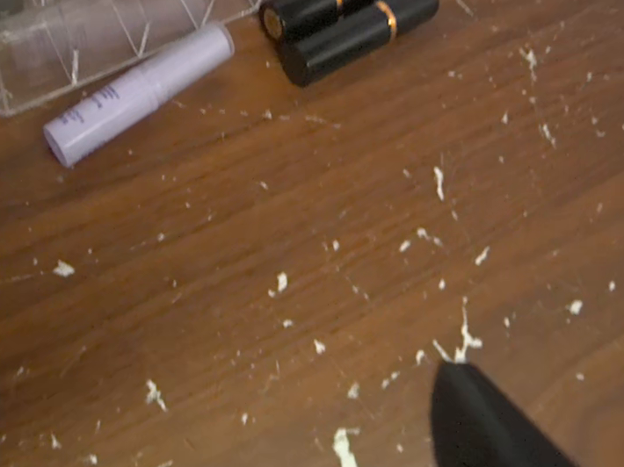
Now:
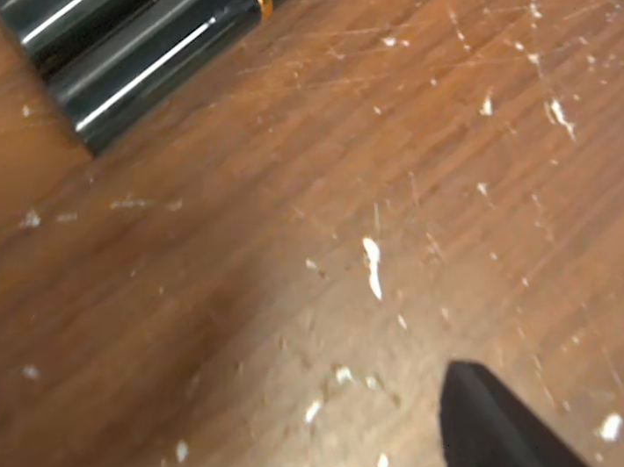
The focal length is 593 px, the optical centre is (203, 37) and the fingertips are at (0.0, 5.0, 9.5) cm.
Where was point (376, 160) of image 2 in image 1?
[442, 130]
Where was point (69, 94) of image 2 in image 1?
[303, 48]
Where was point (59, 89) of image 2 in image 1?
[299, 47]
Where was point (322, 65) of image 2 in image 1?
[415, 76]
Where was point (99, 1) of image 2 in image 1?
[317, 13]
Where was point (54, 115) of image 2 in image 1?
[280, 68]
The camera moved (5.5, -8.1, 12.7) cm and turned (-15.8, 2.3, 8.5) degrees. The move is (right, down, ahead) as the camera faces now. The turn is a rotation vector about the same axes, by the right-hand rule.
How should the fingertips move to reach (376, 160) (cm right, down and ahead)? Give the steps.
Same point in image 1: (442, 130)
Lens distortion: small
Corrected for the turn = (442, 130) rotated by (15.8, -2.3, -8.5) degrees = (414, -68)
Parallax in y = -68 − 160 = -228 px
Pixels from centre = -68 − 37 = -105 px
Depth = (focal length × move down − pixels from centre × move ahead) ÷ parallax = (593 × (-8.1) − (-105) × 12.7) ÷ (-228) = (-4803.3 − (-1333.5)) ÷ (-228) = -3469.8 ÷ (-228) = 15.2 cm
Right of the camera ≈ 4.4 cm
Down from the camera ≈ 2.9 cm
From the fingertips = (right, down, depth) − fingertips = (4.4, 2.9, 15.2) − (0.0, 5.0, 9.5) = (4.4, -2.1, 5.7) cm
Between the fingers? no
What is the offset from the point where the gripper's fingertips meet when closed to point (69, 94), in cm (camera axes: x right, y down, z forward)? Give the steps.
Same point in image 1: (303, 48)
Lens distortion: small
Corrected for the turn = (303, 48) rotated by (15.8, -2.3, -8.5) degrees = (270, -132)
Parallax in y = -132 − 94 = -226 px
Pixels from centre = -132 − 37 = -169 px
Depth = (focal length × move down − pixels from centre × move ahead) ÷ parallax = (593 × (-8.1) − (-169) × 12.7) ÷ (-226) = (-4803.3 − (-2146.3)) ÷ (-226) = -2657 ÷ (-226) = 11.8 cm
Right of the camera = (x − centre x) × depth ÷ focal length = (69 − 203) × 11.8 ÷ 593 = -2.7 cm
Down from the camera = (y − centre y) × depth ÷ focal length = (94 − 37) × 11.8 ÷ 593 = 1.1 cm
From the fingertips = (right, down, depth) − fingertips = (-2.7, 1.1, 11.8) − (0.0, 5.0, 9.5) = (-2.7, -3.9, 2.3) cm
Between the fingers? no
